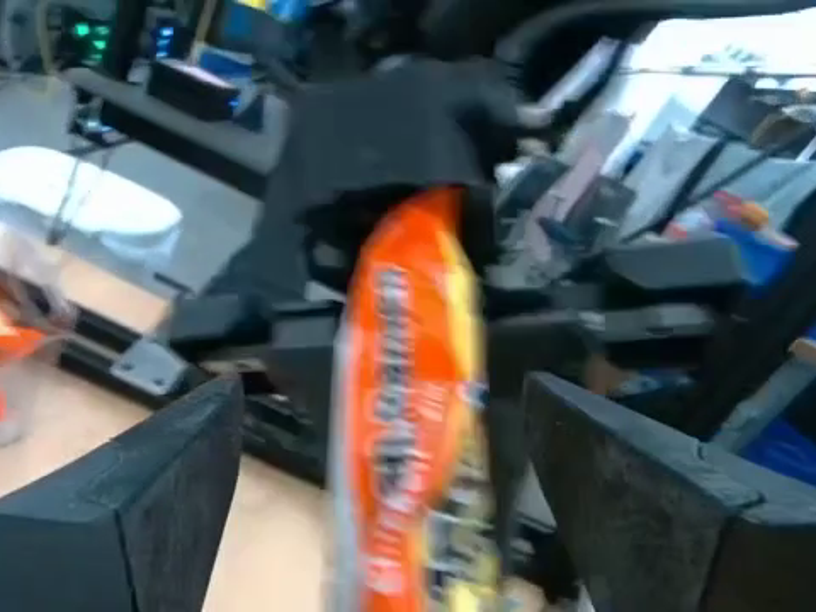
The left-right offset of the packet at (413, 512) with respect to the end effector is 0.4 centimetres to the right.
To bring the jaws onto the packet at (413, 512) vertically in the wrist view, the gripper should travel 1.5 centimetres down.
